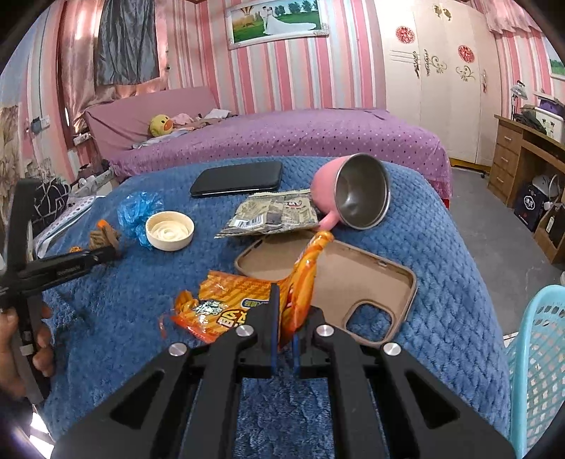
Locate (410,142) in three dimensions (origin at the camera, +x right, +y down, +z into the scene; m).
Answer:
(0.535, -0.377, 0.744)

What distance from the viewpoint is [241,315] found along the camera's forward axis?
14.7 cm

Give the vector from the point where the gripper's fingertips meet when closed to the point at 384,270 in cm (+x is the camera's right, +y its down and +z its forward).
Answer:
(8.3, -0.4, 3.6)

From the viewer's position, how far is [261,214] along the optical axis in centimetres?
22.3

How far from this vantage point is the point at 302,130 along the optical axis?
0.907 meters

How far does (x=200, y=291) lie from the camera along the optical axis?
16.7cm

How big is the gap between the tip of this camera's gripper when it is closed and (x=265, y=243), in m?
0.094

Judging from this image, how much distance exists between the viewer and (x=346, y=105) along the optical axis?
2336 mm

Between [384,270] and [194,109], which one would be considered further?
[194,109]

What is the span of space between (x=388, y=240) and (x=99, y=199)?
0.617m

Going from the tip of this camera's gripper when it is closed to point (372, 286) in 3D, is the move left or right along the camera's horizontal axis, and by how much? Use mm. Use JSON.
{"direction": "right", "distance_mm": 69}

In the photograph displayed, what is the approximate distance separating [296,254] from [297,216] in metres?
0.039

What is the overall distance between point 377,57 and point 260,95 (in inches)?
63.22

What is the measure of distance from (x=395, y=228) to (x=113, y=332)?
0.295m

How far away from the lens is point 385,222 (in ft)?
0.713

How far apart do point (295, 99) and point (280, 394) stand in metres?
2.961

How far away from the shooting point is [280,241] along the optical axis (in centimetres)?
21.6

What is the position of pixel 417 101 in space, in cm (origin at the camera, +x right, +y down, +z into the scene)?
(136.1, -131.5, 158.9)

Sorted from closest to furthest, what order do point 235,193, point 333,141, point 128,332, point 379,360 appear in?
1. point 379,360
2. point 128,332
3. point 235,193
4. point 333,141

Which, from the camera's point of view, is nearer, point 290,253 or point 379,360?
point 379,360

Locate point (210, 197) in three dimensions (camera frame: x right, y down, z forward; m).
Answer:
(-0.115, -0.056, 0.333)

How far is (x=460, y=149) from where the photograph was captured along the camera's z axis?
1.692 meters

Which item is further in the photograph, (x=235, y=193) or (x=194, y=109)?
(x=194, y=109)

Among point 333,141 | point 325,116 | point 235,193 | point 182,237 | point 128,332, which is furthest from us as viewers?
point 325,116

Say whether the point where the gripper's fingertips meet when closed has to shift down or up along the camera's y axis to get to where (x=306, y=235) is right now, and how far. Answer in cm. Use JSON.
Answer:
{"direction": "up", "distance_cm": 3.3}

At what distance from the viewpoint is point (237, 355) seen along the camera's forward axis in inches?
2.57

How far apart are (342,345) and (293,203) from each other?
19.5 cm
